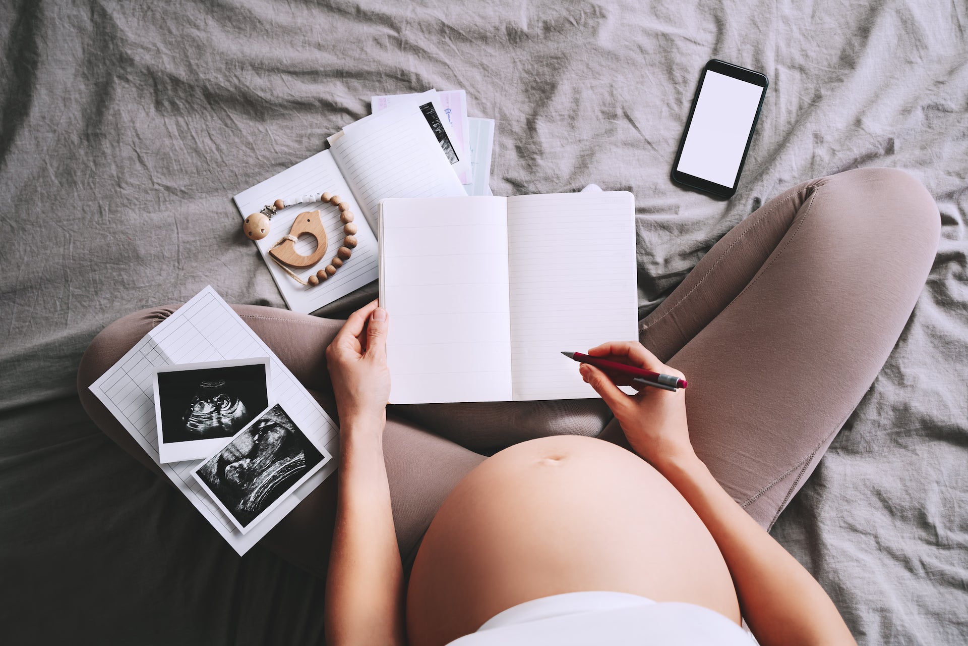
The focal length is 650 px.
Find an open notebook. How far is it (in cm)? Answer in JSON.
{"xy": [503, 291], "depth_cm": 64.2}
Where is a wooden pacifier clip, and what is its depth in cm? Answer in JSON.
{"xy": [305, 227], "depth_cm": 70.7}
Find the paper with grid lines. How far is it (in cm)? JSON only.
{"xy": [199, 346], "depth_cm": 60.9}
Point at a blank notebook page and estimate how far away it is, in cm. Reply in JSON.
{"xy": [567, 286], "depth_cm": 64.1}
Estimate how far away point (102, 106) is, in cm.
72.4
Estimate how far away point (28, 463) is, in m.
0.68
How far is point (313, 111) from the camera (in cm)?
73.8
